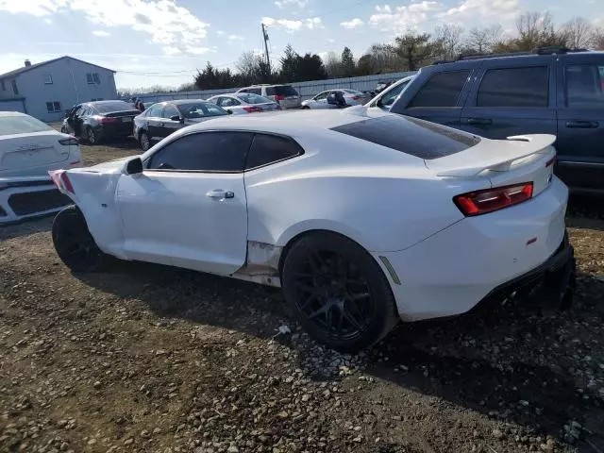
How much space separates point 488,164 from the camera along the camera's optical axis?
2.68 meters

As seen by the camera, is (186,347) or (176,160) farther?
(176,160)

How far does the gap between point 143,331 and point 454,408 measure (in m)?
2.21

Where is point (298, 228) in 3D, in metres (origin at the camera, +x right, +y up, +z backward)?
(-0.02, -0.01, -3.00)

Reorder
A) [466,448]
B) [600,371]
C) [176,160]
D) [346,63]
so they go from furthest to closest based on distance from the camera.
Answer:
[346,63], [176,160], [600,371], [466,448]

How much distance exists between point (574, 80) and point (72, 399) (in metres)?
5.39

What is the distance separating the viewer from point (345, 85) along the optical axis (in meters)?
35.9

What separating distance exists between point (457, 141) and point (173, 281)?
268 centimetres

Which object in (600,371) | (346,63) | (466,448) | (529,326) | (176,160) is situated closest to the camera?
(466,448)

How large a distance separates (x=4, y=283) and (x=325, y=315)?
340 cm

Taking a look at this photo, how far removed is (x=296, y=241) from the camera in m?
3.07

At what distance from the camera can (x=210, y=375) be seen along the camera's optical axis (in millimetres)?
2932

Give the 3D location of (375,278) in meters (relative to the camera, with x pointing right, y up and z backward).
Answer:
(0.42, -0.30, -2.75)

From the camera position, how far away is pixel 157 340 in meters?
3.40

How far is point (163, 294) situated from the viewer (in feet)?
13.4

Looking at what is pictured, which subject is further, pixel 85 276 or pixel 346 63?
pixel 346 63

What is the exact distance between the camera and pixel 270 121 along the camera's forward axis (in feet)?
11.6

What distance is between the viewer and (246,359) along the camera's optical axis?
3080mm

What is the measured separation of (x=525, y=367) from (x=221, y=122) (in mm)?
2729

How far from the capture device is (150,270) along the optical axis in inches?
183

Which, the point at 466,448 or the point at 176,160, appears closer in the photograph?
the point at 466,448

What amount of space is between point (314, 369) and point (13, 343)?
7.41ft

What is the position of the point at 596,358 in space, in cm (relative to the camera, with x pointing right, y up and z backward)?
(170, -76, -277)
